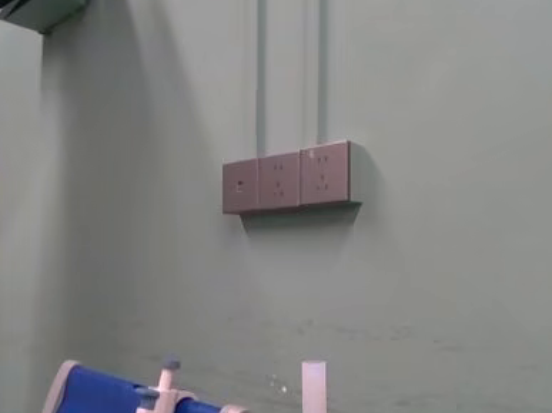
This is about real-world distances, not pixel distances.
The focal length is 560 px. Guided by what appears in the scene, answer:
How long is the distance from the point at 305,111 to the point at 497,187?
0.338m

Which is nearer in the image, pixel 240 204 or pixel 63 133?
pixel 240 204

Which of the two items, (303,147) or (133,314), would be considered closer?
(303,147)

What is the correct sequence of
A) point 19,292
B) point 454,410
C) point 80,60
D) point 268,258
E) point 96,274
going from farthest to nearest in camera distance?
point 19,292, point 80,60, point 96,274, point 268,258, point 454,410

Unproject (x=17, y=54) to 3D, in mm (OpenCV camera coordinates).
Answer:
(-755, -442, 1686)

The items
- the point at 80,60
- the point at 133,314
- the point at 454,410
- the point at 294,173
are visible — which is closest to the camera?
the point at 454,410

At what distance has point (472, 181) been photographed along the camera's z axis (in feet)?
2.339

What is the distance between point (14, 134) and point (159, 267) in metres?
0.816

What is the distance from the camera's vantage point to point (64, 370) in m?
0.616

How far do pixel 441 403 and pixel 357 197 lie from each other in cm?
30.5

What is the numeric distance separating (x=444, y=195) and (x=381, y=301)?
17.0 centimetres

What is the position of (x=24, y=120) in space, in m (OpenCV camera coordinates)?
(-0.711, -0.242, 1.618)

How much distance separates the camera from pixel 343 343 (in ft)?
2.680

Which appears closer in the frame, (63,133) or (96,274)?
(96,274)

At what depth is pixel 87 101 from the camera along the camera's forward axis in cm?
138.5

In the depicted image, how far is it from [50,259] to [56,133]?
0.331 m

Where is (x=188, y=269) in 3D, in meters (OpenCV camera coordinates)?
(-0.166, 0.123, 1.072)

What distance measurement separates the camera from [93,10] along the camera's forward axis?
1402mm

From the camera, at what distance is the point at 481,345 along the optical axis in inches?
26.79

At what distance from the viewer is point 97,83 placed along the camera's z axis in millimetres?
1359

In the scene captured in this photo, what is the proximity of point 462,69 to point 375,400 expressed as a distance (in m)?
0.463

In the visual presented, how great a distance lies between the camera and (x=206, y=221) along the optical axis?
1.051m

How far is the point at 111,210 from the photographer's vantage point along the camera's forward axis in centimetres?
127.2
